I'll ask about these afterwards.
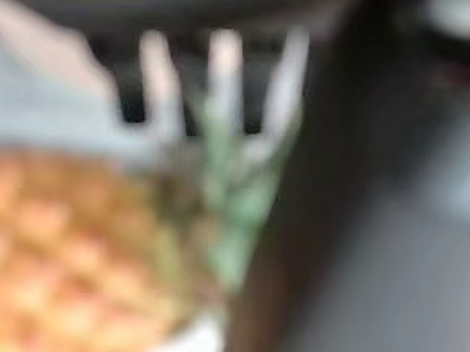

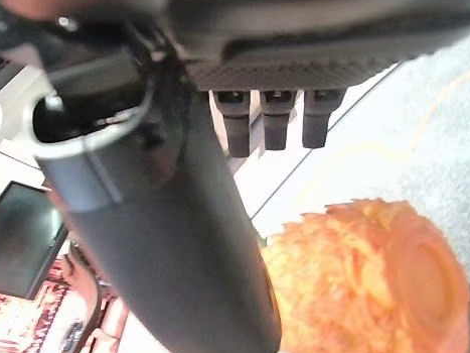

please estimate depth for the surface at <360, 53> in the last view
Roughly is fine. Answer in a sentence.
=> The depth of the surface at <360, 53> in the last view is 2 in.
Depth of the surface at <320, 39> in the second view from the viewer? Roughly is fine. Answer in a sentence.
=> The surface at <320, 39> in the second view lies at roughly 2 in from the camera.
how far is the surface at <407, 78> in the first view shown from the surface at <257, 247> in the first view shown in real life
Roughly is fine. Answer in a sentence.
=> distance from the surface at <257, 247> in the first view shown to the surface at <407, 78> in the first view shown is roughly 2 in
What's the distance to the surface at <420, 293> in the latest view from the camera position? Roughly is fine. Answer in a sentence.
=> Seen from the camera, the surface at <420, 293> in the latest view lies at a depth of 5 in.
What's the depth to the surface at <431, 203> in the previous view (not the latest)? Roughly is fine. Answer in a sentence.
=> From the lens, the surface at <431, 203> in the previous view (not the latest) is about 2 in away.
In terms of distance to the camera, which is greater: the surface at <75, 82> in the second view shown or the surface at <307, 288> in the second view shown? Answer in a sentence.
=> Of the surface at <75, 82> in the second view shown and the surface at <307, 288> in the second view shown, the more remote from the camera is the surface at <307, 288> in the second view shown.
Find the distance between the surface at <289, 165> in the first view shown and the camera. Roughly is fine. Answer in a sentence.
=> The image puts the surface at <289, 165> in the first view shown at a depth of 3 in.
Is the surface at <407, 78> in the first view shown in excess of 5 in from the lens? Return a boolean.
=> false
